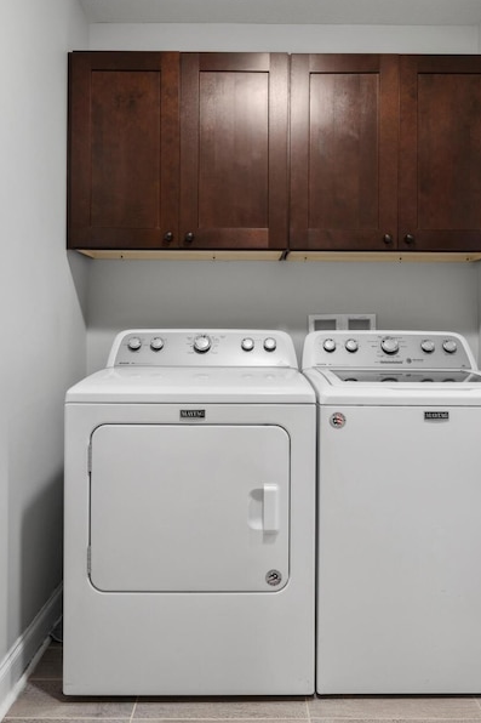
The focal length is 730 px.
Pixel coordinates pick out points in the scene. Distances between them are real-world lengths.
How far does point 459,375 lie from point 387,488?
2.16ft

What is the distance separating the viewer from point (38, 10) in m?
2.27

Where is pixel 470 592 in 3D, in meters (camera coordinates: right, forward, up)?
(0.67, 2.13, -0.67)

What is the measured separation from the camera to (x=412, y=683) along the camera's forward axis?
2143 mm

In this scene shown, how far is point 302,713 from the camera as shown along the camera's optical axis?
2.07 meters

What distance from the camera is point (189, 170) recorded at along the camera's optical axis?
2.68 metres

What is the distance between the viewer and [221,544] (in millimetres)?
2108

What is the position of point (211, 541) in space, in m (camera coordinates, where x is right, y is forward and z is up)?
(-0.08, 2.11, -0.51)

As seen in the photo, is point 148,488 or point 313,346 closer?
point 148,488

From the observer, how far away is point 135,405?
6.87 ft

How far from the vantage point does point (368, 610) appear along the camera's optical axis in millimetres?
2129

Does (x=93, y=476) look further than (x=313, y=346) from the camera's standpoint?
No

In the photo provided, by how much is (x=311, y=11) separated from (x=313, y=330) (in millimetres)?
1282

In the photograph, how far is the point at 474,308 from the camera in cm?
309

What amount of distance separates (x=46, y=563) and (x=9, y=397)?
742mm

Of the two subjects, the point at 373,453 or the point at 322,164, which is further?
the point at 322,164

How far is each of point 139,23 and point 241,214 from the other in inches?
39.3

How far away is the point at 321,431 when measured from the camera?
2.11 meters

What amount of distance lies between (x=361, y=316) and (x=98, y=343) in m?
1.12

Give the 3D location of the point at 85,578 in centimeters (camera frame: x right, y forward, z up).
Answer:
(-44, 210, -61)

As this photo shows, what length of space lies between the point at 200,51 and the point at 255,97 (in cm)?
38
